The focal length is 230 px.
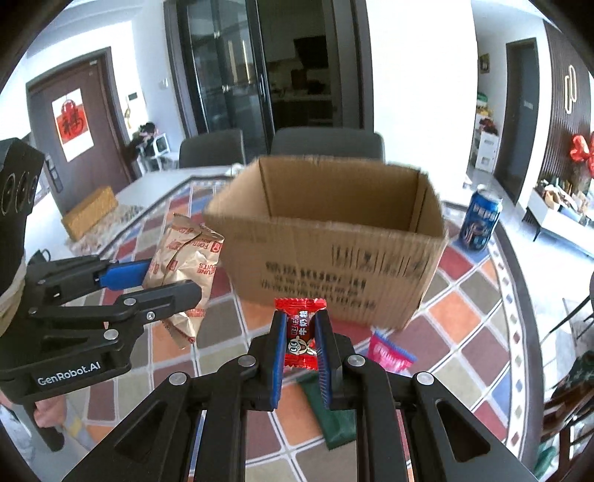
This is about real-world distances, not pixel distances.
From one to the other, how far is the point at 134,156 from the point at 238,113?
115.4cm

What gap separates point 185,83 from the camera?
133.9 cm

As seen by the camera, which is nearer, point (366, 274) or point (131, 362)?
point (366, 274)

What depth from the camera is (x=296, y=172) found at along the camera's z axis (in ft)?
1.00

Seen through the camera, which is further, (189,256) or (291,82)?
(291,82)

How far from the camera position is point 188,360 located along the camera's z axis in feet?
0.82

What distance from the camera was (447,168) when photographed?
108.8cm

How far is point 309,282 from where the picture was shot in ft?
0.77

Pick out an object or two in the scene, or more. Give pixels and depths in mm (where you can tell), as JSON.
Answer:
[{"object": "dark green packet", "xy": [334, 419], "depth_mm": 180}, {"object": "brown door", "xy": [72, 122]}, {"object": "small red candy", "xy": [300, 334], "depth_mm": 115}, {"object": "blue can", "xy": [479, 219], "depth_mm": 294}, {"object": "pink wrapper", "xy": [390, 352], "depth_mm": 209}]

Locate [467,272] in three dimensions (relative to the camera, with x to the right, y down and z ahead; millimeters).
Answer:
(275, 28, 304)

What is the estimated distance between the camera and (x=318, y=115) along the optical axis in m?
2.88

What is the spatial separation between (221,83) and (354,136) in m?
1.45

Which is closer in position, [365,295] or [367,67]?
[365,295]

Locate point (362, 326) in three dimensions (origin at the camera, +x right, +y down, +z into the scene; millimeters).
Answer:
(77, 88, 267)

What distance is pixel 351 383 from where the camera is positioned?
0.07 meters

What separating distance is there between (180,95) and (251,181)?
1.88 meters

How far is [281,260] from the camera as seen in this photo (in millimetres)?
222

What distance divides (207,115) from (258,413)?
2.09m
